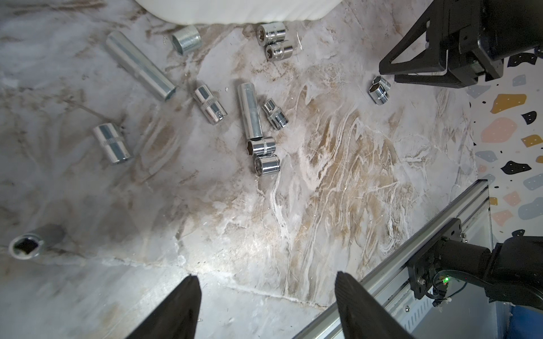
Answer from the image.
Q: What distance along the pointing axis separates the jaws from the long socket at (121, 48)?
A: Estimated 9.4 cm.
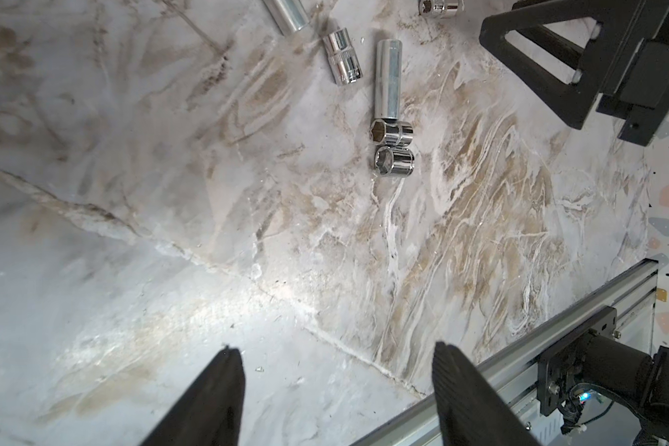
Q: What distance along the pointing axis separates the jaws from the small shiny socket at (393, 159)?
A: Estimated 13.6 cm.
